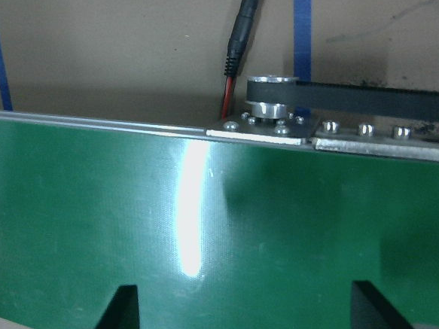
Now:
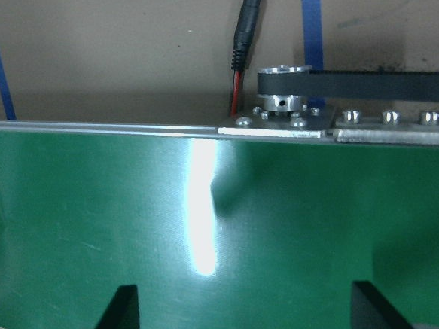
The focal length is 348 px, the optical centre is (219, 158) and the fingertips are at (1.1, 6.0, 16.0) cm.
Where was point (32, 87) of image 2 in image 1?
[31, 80]
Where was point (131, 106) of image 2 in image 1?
[126, 104]
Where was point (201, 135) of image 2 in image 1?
[190, 136]
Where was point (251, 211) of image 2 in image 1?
[238, 212]
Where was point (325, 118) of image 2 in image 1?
[308, 127]
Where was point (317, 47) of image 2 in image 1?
[306, 59]
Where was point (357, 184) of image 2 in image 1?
[336, 189]
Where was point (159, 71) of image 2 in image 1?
[155, 72]
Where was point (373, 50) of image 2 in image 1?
[358, 65]
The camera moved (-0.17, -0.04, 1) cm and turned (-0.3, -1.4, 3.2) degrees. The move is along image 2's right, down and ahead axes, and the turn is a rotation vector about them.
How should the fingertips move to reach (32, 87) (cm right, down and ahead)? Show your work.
Match in image 1: (31, 80)
Lens distortion: small
Without the rotation = (31, 80) rotated by (0.3, 1.4, -3.2) degrees = (38, 89)
Parallax in x = 38 − 32 = 6 px, too small to triangulate
Estimated depth ≈ 27.3 cm
Right of the camera = (x − centre x) × depth / focal length = (32 − 219) × 27.3 / 348 = -14.7 cm
Down from the camera = (y − centre y) × depth / focal length = (87 − 158) × 27.3 / 348 = -5.6 cm
From the fingertips = (right, down, depth) − fingertips = (-14.7, -5.6, 27.3) − (1.1, 6.0, 16.0) = (-15.8, -11.6, 11.3) cm
Between the fingers? no
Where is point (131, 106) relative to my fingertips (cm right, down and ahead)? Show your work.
Match in image 1: (126, 104)
Lens distortion: small
Without the rotation = (126, 104) rotated by (0.3, 1.4, -3.2) degrees = (132, 107)
Parallax in x = 132 − 131 = 1 px, too small to triangulate
Estimated depth ≈ 24.8 cm
Right of the camera = (x − centre x) × depth / focal length = (131 − 219) × 24.8 / 348 = -6.3 cm
Down from the camera = (y − centre y) × depth / focal length = (106 − 158) × 24.8 / 348 = -3.7 cm
From the fingertips = (right, down, depth) − fingertips = (-6.3, -3.7, 24.8) − (1.1, 6.0, 16.0) = (-7.4, -9.7, 8.8) cm
Between the fingers? no
